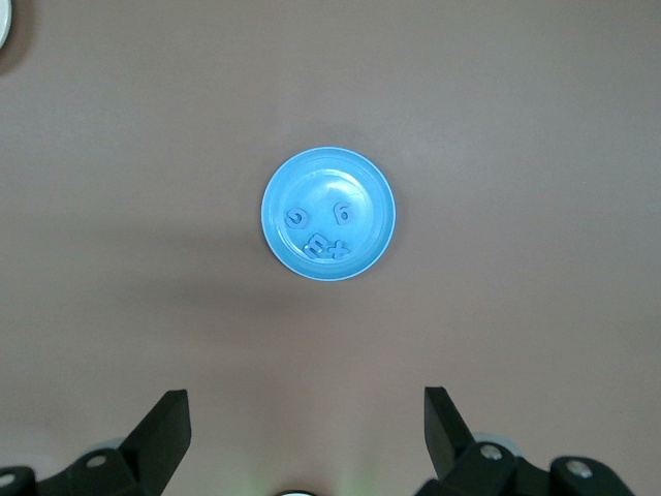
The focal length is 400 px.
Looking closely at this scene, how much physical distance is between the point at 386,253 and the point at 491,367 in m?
0.258

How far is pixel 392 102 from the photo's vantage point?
58.5 cm

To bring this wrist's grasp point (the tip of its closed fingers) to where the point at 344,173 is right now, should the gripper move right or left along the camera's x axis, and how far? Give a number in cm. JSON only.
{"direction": "right", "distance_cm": 2.8}

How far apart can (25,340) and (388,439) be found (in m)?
0.624

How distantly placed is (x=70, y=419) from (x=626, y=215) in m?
0.960

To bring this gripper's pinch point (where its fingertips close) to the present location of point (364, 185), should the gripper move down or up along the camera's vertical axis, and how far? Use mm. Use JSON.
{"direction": "up", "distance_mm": 155}

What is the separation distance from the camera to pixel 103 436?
2.219 feet

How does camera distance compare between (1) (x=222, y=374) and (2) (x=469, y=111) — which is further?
(1) (x=222, y=374)

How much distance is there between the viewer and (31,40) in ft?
1.887

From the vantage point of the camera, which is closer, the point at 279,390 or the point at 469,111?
the point at 469,111

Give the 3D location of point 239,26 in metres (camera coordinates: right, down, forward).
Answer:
(-0.134, -0.320, 0.569)

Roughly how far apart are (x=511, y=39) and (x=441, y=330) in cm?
44.4

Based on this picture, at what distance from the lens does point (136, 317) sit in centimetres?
64.2

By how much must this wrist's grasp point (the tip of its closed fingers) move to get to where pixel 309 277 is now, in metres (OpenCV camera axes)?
(-0.025, -0.018, 0.443)

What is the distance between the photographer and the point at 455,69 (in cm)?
57.6

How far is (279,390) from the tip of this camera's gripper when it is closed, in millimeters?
532

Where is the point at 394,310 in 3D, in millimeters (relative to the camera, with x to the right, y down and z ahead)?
(97, 97, 636)

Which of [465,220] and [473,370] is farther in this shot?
[473,370]

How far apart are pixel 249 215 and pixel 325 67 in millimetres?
245

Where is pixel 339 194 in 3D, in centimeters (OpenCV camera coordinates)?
(1.0, -8.3, 60.3)

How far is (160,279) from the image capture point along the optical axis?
631mm

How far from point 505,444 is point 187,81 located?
774 millimetres

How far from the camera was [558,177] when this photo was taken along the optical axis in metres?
0.600

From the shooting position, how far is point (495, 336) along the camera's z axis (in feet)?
2.107

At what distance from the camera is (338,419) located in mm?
668
